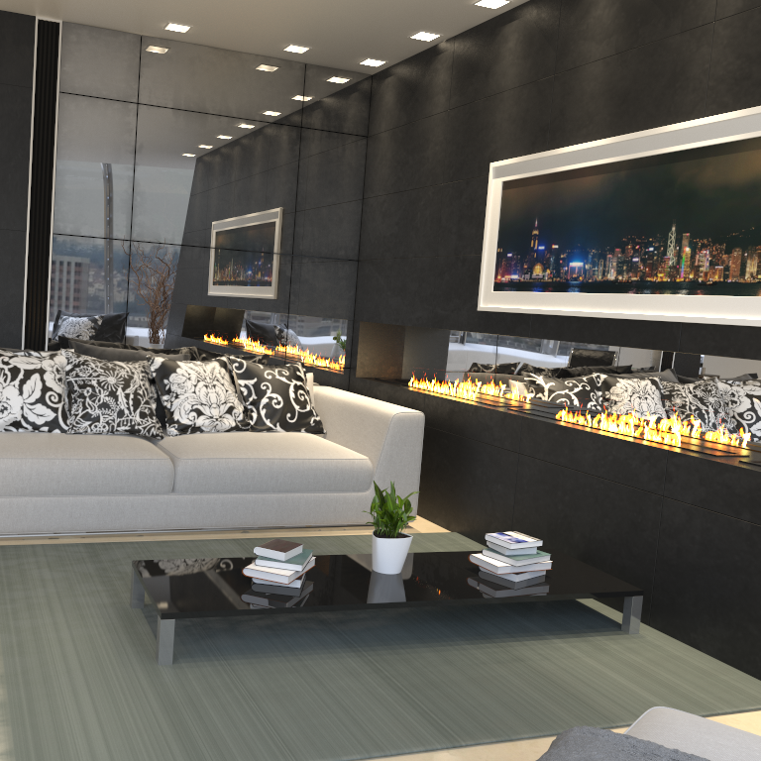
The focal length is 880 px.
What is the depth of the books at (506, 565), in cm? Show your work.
Endpoints: (470, 560), (552, 563)
Real size: about 34.3 cm
Size in pixels = sqrt((552 - 470)^2 + (563 - 560)^2) = 82 px
Depth = focal length * real size / size in pixels = 880 * 34.3 / 82 = 368.1 cm
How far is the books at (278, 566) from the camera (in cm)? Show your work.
Endpoints: (245, 566), (313, 566)
Real size: about 26.3 cm
Size in pixels = 313 - 245 = 68 px
Depth = focal length * real size / size in pixels = 880 * 26.3 / 68 = 340.4 cm
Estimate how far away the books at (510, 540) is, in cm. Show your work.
Endpoints: (486, 540), (541, 540)
Real size: about 23.2 cm
Size in pixels = 541 - 486 = 55 px
Depth = focal length * real size / size in pixels = 880 * 23.2 / 55 = 371.2 cm
